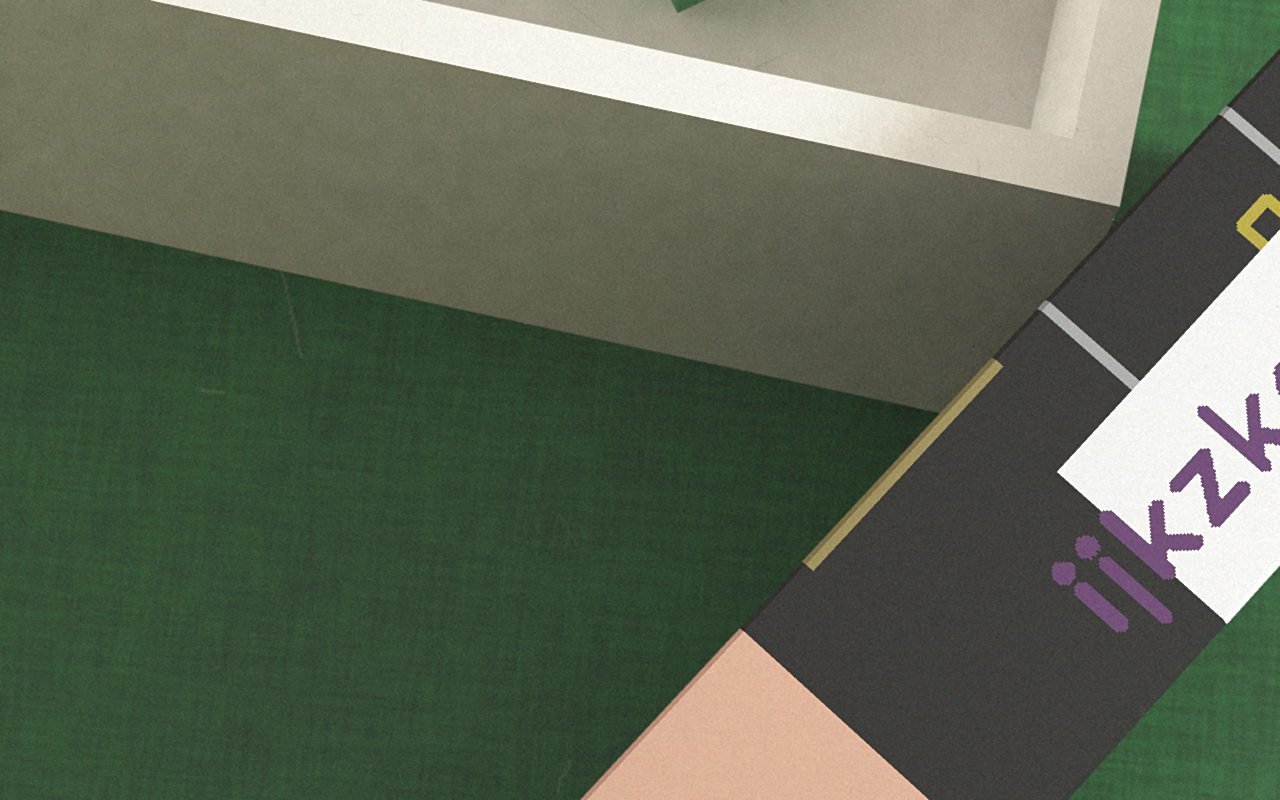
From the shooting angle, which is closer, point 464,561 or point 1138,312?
point 1138,312

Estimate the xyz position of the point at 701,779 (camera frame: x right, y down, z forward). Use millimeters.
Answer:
(9, 57, 555)

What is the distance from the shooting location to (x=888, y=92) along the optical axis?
2.577 feet

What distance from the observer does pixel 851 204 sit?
2.097ft

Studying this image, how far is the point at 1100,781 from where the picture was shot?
0.756m

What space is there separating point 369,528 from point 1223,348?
0.248 meters

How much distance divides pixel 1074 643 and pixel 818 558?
0.041 meters

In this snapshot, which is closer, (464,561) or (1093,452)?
(1093,452)

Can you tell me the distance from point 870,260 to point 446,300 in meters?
0.131

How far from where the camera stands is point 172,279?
2.556ft

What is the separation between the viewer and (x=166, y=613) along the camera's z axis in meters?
0.763

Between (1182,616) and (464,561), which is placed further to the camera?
(464,561)

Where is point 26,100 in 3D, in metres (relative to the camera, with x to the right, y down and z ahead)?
(-0.115, -0.056, 0.693)

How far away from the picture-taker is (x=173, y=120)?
0.683 m

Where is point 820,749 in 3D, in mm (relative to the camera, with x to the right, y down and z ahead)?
(27, 53, 556)

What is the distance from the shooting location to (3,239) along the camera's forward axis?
2.562 ft

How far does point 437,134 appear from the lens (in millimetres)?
654

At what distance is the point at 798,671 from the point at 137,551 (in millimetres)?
244

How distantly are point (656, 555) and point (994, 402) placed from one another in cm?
20.7

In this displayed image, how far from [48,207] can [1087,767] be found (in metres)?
0.303

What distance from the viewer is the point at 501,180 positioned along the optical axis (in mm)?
674
